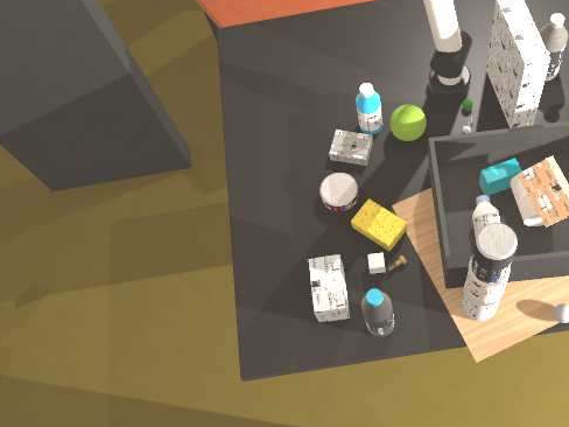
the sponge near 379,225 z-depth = 1.4m
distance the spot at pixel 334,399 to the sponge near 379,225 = 0.7m
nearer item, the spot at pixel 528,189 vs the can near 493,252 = the can near 493,252
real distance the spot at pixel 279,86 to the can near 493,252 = 0.8m
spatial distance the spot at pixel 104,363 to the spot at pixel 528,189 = 1.5m
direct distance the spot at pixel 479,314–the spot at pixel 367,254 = 0.3m
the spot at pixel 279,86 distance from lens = 1.7m
